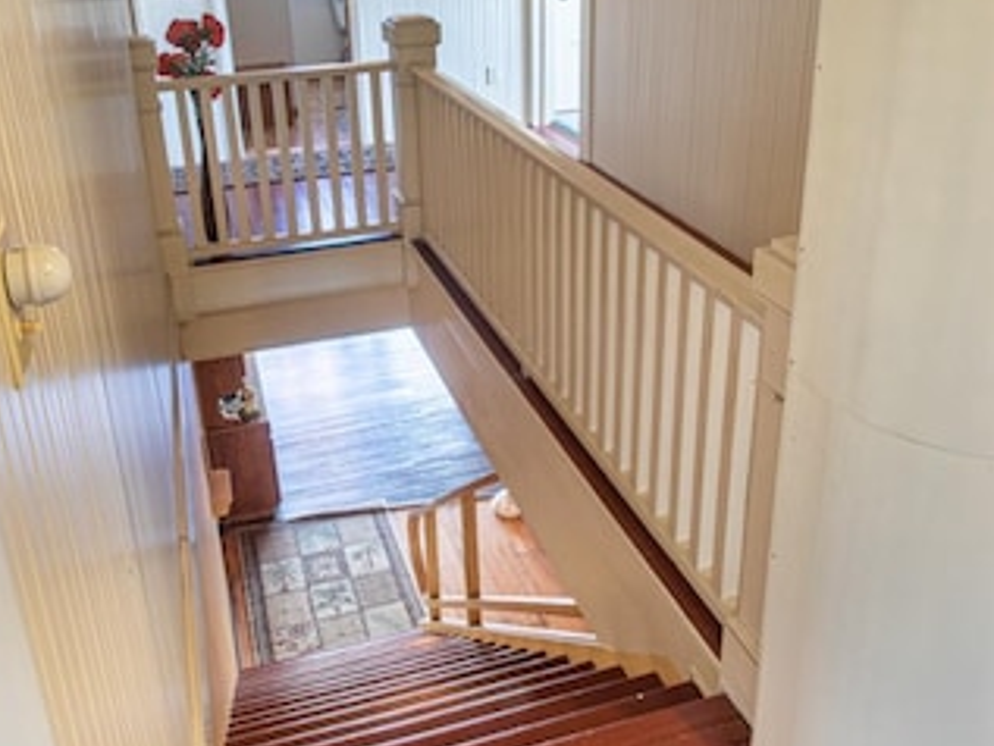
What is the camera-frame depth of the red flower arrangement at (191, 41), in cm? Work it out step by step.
Opposite edges: (163, 40), (226, 40)
True span across the view ≈ 23.9 cm
Span in pixels = 226 - 163 = 63 px
Focal length ≈ 1030 px
Distance = focal length · true span / span in pixels = 1030 · 23.9 / 63 = 390.7 cm
